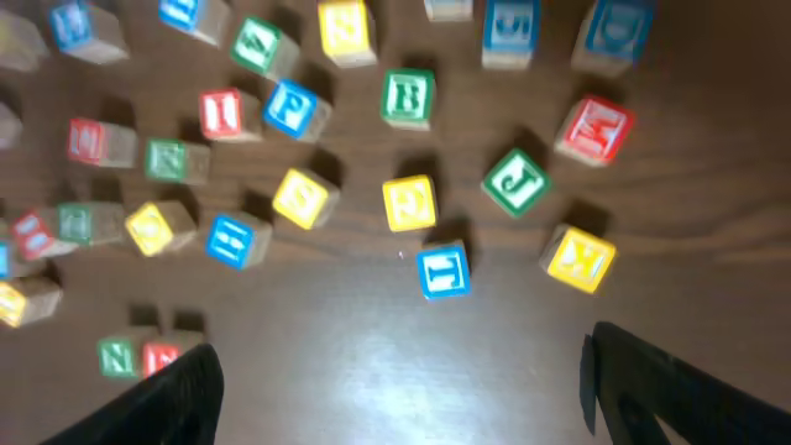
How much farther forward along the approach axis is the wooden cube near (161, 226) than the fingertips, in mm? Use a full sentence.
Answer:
Along the tool axis, the wooden cube near (161, 226) sits beyond the tool tip by 189 mm.
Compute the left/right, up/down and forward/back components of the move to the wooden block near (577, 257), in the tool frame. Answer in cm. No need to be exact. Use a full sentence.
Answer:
Measured from the fingertips in the end effector's frame, the wooden block near (577, 257) lies 11 cm right, 5 cm down and 14 cm forward.
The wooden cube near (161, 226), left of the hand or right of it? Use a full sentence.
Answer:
Compared with the jaws, the wooden cube near (161, 226) is off to the left.
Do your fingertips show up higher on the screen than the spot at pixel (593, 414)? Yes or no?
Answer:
Yes.
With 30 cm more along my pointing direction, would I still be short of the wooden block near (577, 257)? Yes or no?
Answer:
no
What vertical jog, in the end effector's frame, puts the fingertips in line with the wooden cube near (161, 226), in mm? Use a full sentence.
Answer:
The up/down offset of the wooden cube near (161, 226) from the tool axis, in the gripper's own frame, is 54 mm down.
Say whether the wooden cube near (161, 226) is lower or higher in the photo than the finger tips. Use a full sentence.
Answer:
The wooden cube near (161, 226) is higher in the photo.
